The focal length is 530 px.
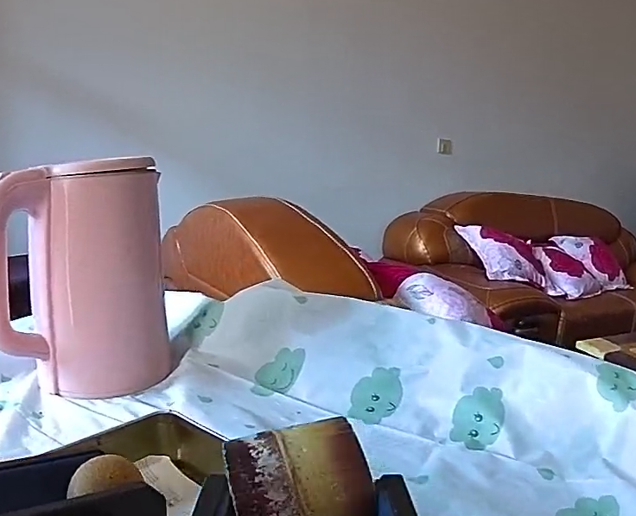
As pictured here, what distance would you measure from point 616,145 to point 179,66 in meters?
3.248

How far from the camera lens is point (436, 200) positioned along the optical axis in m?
3.026

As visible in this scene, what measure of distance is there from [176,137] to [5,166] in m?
0.805

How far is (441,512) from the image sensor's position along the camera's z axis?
0.296m

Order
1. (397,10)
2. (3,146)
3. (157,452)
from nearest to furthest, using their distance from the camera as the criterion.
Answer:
(157,452) < (3,146) < (397,10)

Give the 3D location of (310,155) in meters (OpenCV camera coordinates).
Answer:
(-0.035, -0.527, 2.690)

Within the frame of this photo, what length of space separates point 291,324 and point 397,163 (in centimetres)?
251.0

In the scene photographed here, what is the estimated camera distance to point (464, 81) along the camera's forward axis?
301.5cm

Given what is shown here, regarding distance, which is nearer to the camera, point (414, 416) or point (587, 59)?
point (414, 416)

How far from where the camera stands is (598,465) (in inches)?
13.37

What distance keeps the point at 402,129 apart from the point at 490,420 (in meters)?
2.661

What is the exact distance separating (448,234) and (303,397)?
2.331 meters

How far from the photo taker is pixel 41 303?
1.415ft

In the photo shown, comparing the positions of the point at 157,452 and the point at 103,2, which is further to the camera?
the point at 103,2

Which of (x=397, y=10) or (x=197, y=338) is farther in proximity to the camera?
(x=397, y=10)

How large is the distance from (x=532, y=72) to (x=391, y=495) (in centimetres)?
368.7

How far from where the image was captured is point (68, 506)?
0.116 metres

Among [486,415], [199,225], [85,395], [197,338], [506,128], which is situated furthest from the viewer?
[506,128]

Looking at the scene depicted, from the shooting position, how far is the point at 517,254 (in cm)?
248.4

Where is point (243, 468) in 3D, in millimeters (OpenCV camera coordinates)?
(-16, 44, 106)

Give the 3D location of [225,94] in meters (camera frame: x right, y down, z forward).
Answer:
(-0.435, -0.802, 2.458)

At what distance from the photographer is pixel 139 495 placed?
13.2 cm

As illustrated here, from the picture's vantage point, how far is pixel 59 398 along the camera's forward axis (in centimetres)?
43.0
